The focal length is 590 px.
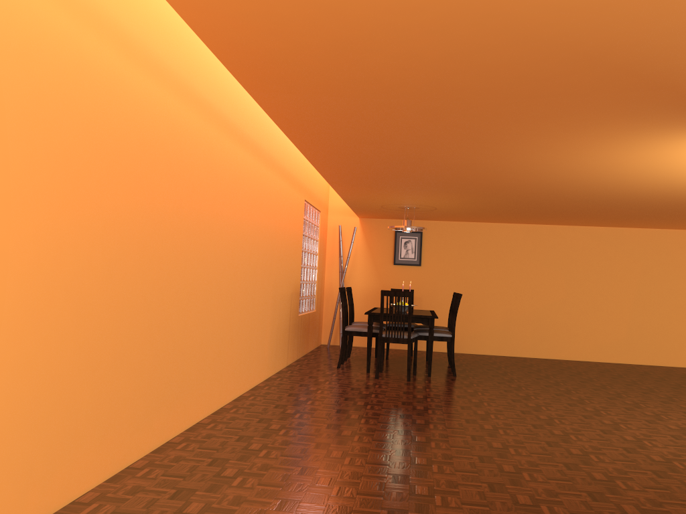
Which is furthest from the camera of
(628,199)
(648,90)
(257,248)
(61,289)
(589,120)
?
(628,199)

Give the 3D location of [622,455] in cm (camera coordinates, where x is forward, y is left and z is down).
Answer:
(321, -151, 107)

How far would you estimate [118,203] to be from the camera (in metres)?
2.45

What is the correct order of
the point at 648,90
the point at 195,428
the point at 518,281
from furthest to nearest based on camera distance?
the point at 518,281
the point at 195,428
the point at 648,90

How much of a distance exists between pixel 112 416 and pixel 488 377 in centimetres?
409

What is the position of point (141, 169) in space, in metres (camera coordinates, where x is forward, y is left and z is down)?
(2.64, 0.89, -0.39)

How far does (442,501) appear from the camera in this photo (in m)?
2.39

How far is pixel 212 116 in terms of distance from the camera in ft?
11.4

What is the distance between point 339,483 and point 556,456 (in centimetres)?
127

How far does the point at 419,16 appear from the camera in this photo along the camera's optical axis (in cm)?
187

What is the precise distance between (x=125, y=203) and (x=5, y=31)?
2.88ft

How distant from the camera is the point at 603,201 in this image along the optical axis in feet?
18.0

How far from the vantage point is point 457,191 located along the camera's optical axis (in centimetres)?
532

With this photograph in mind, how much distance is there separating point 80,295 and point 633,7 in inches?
81.7

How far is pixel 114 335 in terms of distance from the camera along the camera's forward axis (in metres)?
2.46

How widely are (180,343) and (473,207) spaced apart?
4.03m

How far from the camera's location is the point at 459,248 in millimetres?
7774

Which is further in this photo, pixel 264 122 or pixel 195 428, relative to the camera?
pixel 264 122

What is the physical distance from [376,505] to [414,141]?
6.79 feet

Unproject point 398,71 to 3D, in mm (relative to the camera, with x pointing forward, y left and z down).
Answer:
(2367, -223, -741)

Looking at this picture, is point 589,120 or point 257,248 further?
point 257,248

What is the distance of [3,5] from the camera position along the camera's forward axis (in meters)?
1.73

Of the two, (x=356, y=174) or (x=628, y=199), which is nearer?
(x=356, y=174)
